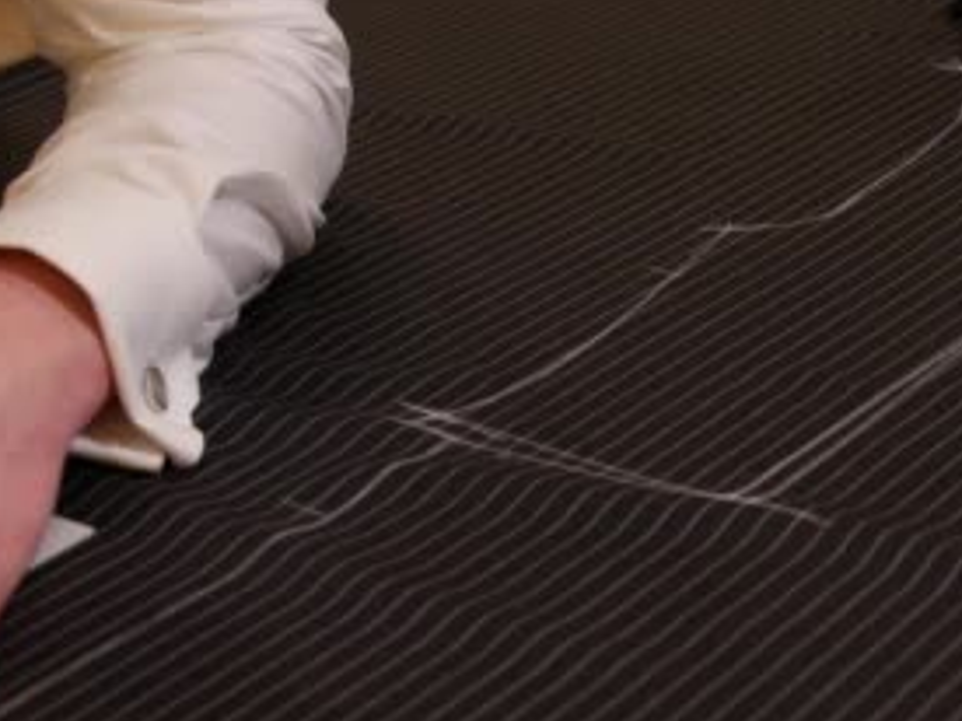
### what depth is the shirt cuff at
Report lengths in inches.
46.2 inches

